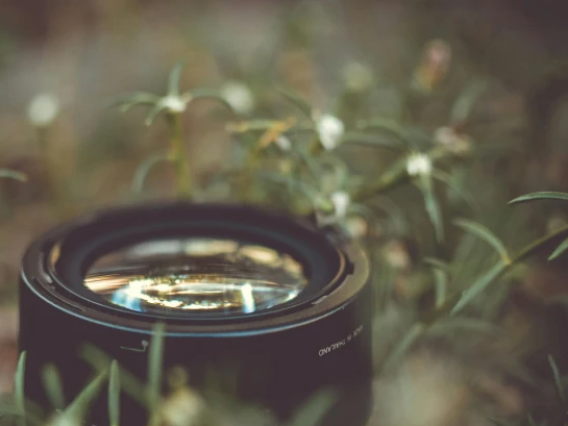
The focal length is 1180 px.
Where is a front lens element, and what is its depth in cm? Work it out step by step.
Position in the image: (197, 277)
Opposite edges: (84, 277), (305, 277)
Size in pixels = 305 − 84 = 221 px
Actual size ≈ 4.7 cm
Distance from the camera = focal length × actual size / size in pixels = 1180 × 4.7 / 221 = 25.1 cm
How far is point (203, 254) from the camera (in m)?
0.26
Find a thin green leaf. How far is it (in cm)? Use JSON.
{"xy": [20, 398], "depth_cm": 21.2}
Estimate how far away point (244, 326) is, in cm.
21.6
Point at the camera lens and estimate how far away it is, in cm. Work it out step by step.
Position in the image: (213, 328)
Opposite edges: (25, 378), (369, 291)
Size in pixels = √((369 − 25)² + (378 − 291)²) = 355 px
Actual size ≈ 7.0 cm
Distance from the camera = focal length × actual size / size in pixels = 1180 × 7.0 / 355 = 23.3 cm
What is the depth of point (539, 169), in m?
0.33
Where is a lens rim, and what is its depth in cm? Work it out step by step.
Position in the image: (188, 218)
Opposite edges: (25, 261), (366, 265)
Size in pixels = √((366 − 25)² + (265 − 261)²) = 341 px
Actual size ≈ 7.3 cm
Distance from the camera = focal length × actual size / size in pixels = 1180 × 7.3 / 341 = 25.3 cm
